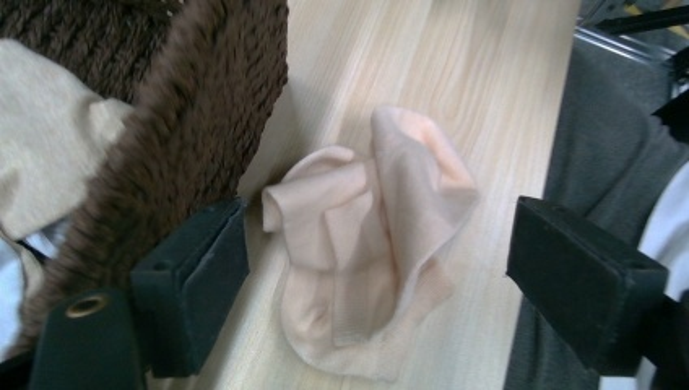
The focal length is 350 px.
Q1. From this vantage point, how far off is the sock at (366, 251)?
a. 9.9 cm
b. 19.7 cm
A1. b. 19.7 cm

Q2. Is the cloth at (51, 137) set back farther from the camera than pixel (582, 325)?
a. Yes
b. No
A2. a. Yes

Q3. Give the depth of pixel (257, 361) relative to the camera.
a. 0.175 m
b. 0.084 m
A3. a. 0.175 m

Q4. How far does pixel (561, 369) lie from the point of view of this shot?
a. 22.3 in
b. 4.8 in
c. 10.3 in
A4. c. 10.3 in

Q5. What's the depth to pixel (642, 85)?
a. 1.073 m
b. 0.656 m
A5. a. 1.073 m

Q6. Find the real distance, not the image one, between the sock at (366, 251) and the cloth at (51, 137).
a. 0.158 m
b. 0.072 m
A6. a. 0.158 m

